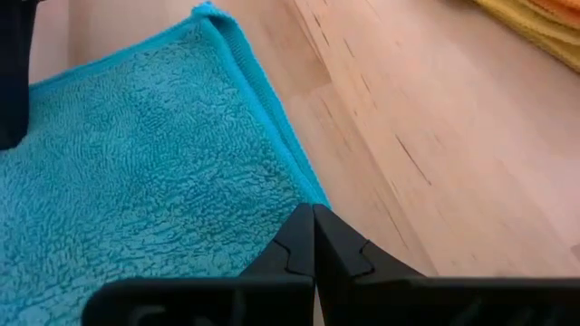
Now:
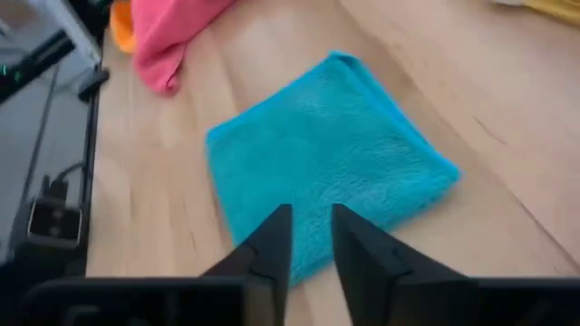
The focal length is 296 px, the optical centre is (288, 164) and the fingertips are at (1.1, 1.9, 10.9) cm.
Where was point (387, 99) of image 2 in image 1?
[275, 99]
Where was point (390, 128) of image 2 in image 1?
[267, 150]
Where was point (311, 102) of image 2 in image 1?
[157, 81]
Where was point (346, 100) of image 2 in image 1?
[211, 88]
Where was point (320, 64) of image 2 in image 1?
[181, 23]
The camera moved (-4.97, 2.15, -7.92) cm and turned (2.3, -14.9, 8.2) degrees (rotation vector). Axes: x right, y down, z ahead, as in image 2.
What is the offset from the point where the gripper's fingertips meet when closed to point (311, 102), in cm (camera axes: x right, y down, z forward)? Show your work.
Same point in image 1: (157, 81)
Lens distortion: small
Without the rotation = (157, 81) rotated by (-2.3, 14.9, -8.2) degrees = (233, 112)
Parallax in x = 233 - 311 = -78 px
Pixels from centre = 233 - 288 = -55 px
Depth = (focal length * move right - pixels from centre * move ahead) / parallax = (296 * (-4.97) - (-55) * (-7.92)) / (-78) = (-1471.12 - 435.6) / (-78) = -1906.72 / (-78) = 24.4 cm
Right of the camera = (x - centre x) * depth / focal length = (311 - 288) * 24.4 / 296 = 1.9 cm
Down from the camera = (y - centre y) * depth / focal length = (102 - 164) * 24.4 / 296 = -5.1 cm
Offset = (right, down, depth) - fingertips = (1.9, -5.1, 24.4) - (1.1, 1.9, 10.9) = (0.8, -7.0, 13.5) cm
Between the fingers? no
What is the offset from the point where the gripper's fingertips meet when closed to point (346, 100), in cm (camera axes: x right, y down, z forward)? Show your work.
Same point in image 1: (211, 88)
Lens distortion: small
Without the rotation = (211, 88) rotated by (-2.3, 14.9, -8.2) degrees = (281, 109)
Parallax in x = 281 - 346 = -65 px
Pixels from centre = 281 - 288 = -7 px
Depth = (focal length * move right - pixels from centre * move ahead) / parallax = (296 * (-4.97) - (-7) * (-7.92)) / (-65) = (-1471.12 - 55.44) / (-65) = -1526.56 / (-65) = 23.5 cm
Right of the camera ≈ 4.7 cm
Down from the camera ≈ -5.2 cm
Offset = (right, down, depth) - fingertips = (4.7, -5.2, 23.5) - (1.1, 1.9, 10.9) = (3.6, -7.1, 12.6) cm
Between the fingers? no
